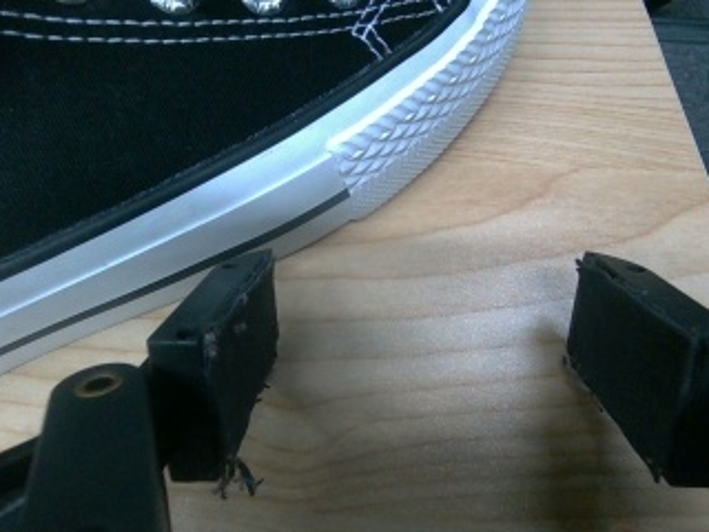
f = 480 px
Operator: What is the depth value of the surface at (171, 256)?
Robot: 10.0 cm
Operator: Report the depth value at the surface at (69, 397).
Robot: 6.2 cm
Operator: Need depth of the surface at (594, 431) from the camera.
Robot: 9.6 cm
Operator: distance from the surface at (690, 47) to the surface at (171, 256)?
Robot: 123.4 cm
